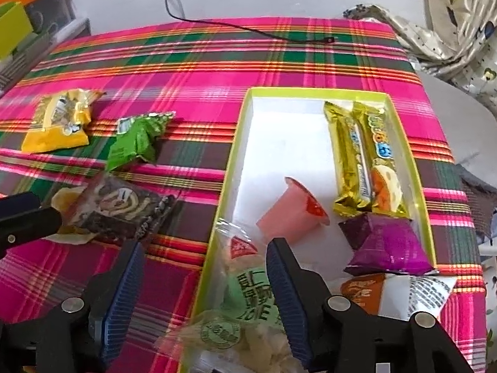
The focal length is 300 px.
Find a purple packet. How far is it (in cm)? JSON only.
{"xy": [391, 246], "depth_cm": 15.5}
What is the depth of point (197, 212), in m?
0.26
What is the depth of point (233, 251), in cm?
17.3
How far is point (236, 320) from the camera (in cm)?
14.4
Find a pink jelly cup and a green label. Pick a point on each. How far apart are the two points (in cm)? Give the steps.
Pink jelly cup: pixel (296, 213), depth ≈ 19.5 cm
Green label: pixel (222, 334), depth ≈ 13.6 cm
Gap in the image plane ≈ 7.5 cm
Depth gap = 19.5 − 13.6 = 5.9 cm
Total distance = √(gap in the image plane² + depth gap²) = √(7.5² + 5.9²) = 9.5 cm
